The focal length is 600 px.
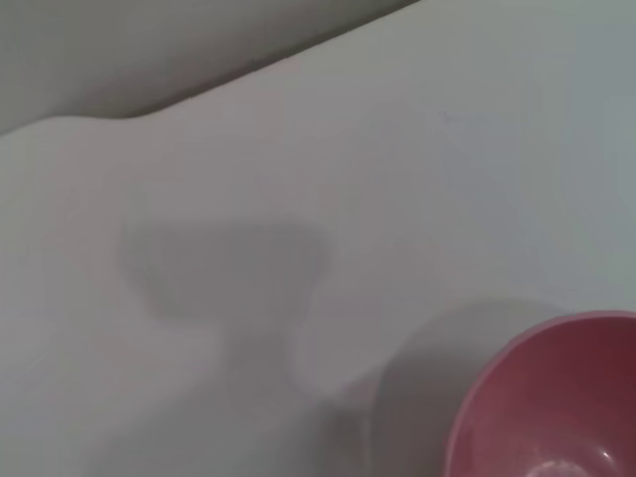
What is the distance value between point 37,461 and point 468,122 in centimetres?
28.0

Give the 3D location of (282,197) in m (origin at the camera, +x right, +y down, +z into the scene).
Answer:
(-0.015, -0.024, 0.326)

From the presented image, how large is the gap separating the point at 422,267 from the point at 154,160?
15.6cm

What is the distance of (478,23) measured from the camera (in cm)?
38.5

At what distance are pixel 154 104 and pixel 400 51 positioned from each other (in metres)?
0.16

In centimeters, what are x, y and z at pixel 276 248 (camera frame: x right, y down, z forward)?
(-1.8, 0.4, 31.3)

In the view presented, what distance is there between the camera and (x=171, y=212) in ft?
1.05

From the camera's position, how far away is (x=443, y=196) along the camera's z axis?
13.03 inches

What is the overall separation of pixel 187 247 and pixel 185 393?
74 millimetres

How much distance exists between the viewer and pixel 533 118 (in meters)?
0.36

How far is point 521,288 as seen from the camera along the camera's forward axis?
31.0 centimetres

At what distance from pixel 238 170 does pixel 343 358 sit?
11.8 centimetres

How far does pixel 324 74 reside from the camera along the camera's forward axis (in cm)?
36.3

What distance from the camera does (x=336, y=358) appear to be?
0.952 feet

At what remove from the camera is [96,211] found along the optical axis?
317 millimetres

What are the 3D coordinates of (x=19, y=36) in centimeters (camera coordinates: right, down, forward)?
(-14.0, -9.8, 29.3)

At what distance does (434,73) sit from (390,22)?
1.86 inches

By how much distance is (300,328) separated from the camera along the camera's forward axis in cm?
29.5
